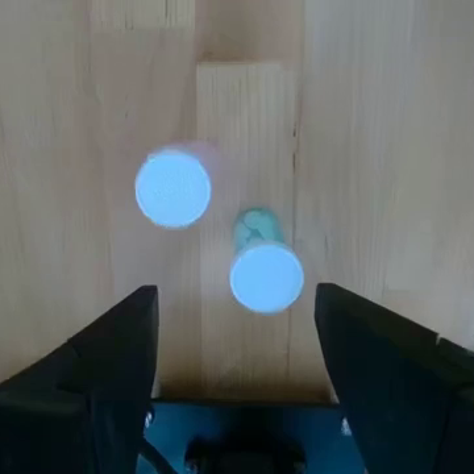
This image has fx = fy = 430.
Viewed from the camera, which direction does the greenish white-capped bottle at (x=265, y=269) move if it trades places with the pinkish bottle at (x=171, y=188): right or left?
left
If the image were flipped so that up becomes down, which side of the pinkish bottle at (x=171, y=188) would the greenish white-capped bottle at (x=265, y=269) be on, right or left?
right
